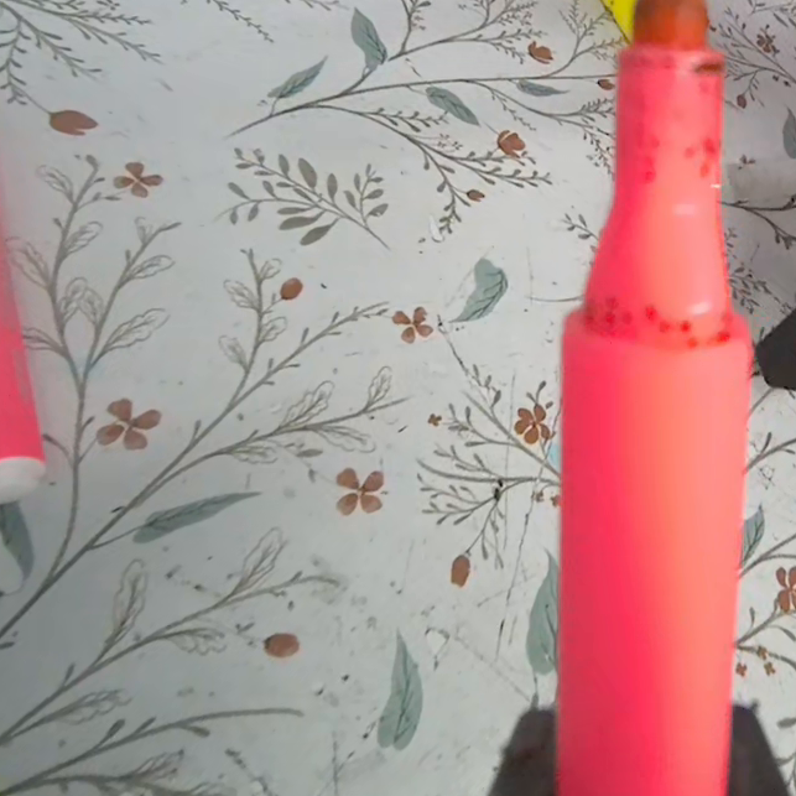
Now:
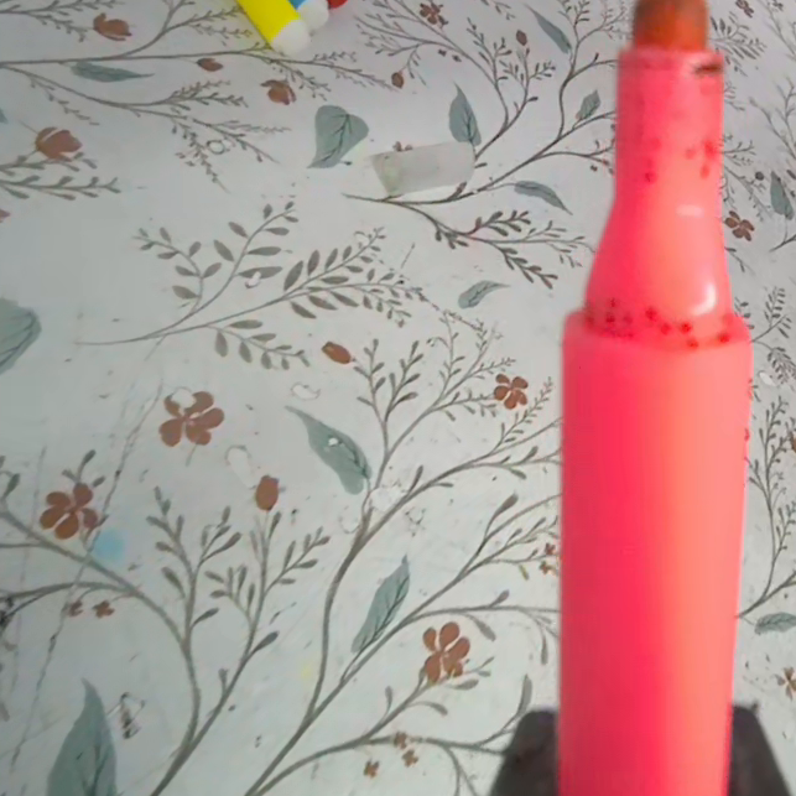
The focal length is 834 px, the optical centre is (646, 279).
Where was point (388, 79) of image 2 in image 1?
[735, 101]
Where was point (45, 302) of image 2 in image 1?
[509, 264]
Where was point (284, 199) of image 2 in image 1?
hidden
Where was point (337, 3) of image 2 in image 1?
hidden
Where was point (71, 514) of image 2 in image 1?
[535, 426]
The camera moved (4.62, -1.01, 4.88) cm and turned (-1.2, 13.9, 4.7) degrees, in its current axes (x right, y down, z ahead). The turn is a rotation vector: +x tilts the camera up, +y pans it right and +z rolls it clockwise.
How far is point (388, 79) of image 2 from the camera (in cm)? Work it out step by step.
Same point in image 1: (735, 101)
Lens distortion: small, but non-square pixels can throw off triangulation
Depth ≈ 35.1 cm
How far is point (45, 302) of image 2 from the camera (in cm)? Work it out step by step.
Same point in image 1: (509, 264)
Lens distortion: small
Without the rotation = (509, 264) rotated by (1.2, -13.9, -4.7) degrees = (287, 266)
Parallax in x = 287 - 45 = 242 px
Pixels from centre = 287 - 646 = -359 px
Depth = (focal length × move right - pixels from centre × move ahead) / parallax = (834 × 4.62 - (-359) × 4.88) / 242 = (3853.08 - (-1751.92)) / 242 = 5605 / 242 = 23.2 cm
